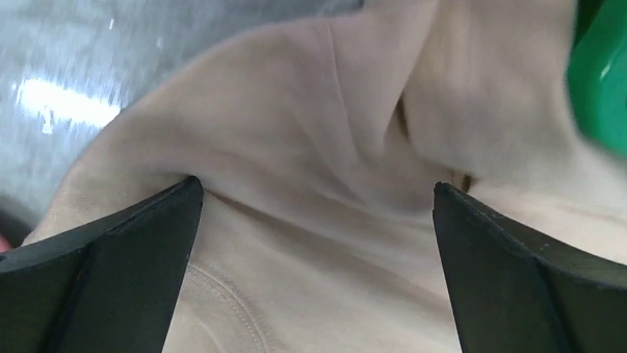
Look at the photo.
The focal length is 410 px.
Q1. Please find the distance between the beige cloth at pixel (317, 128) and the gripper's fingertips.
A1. 0.9 in.

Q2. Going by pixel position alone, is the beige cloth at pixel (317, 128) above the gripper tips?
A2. Yes.

